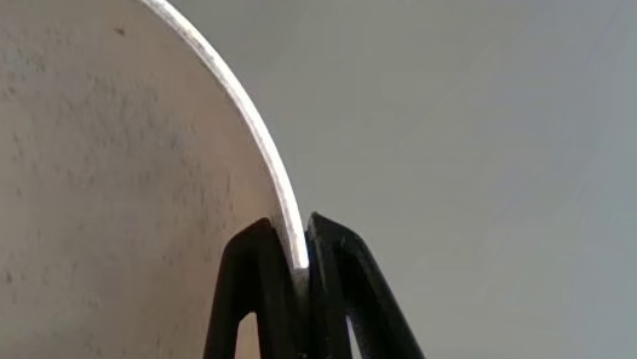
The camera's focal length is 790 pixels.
**Question:** Distance of the spot at column 273, row 93 from the lens? Tell me briefly.
**Answer:** About 24.1 cm from the camera.

**Question:** Please report the distance between the lens and the spot at column 540, row 132. Tell me briefly.
**Answer:** That's 23.2 cm.

**Question:** Check whether the distance from the camera to the spot at column 478, row 0 exceeds 30 cm. Write 1 for yes and 0 for no.
**Answer:** 0

**Question:** Quick sanity check: the spot at column 499, row 257 more than 10 cm out from the camera? Write 1 for yes and 0 for no.
**Answer:** 1

**Question:** How far is the spot at column 580, row 252 from where the picture was taken? Tell me briefly.
**Answer:** Roughly 24.5 cm.

